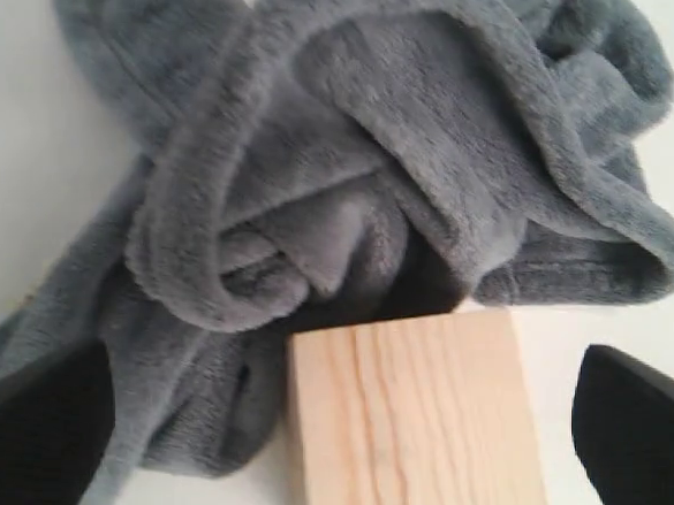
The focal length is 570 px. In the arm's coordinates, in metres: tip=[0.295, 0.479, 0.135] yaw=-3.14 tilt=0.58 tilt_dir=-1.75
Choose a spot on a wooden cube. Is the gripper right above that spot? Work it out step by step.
Wooden cube: at (411, 437)
Going straight down, the gripper lands at: (313, 400)
Offset right in the picture ~ 0.032 m
Offset up in the picture ~ -0.011 m
Picture right, in the arm's axes = (cos(yaw), sin(yaw)) = (cos(-3.14), sin(-3.14)) = (-1.000, -0.002)
Picture up, in the arm's axes = (-sin(yaw), cos(yaw)) = (0.002, -1.000)
Move = offset right * picture right + offset up * picture up = 0.032 * (-1.000, -0.002) + (-0.011) * (0.002, -1.000) = (-0.032, 0.011) m
New position = tip + move = (0.295, 0.479) + (-0.032, 0.011) = (0.263, 0.490) m
Distance to move = sqrt((-0.032)**2 + 0.011**2) = 0.034 m
Lined up (within 0.02 m)? 0.034 >= 0.02, so no
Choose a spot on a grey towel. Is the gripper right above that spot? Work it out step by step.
Grey towel: at (313, 174)
Going straight down, the gripper lands at: (313, 400)
Offset right in the picture ~ -0.003 m
Offset up in the picture ~ 0.072 m
Picture right, in the arm's axes = (cos(yaw), sin(yaw)) = (cos(-3.14), sin(-3.14)) = (-1.000, -0.002)
Picture up, in the arm's axes = (-sin(yaw), cos(yaw)) = (0.002, -1.000)
Move = offset right * picture right + offset up * picture up = -0.003 * (-1.000, -0.002) + 0.072 * (0.002, -1.000) = (0.003, -0.072) m
New position = tip + move = (0.295, 0.479) + (0.003, -0.072) = (0.298, 0.407) m
Distance to move = sqrt(0.003**2 + (-0.072)**2) = 0.072 m
Lined up (within 0.02 m)? 0.072 >= 0.02, so no
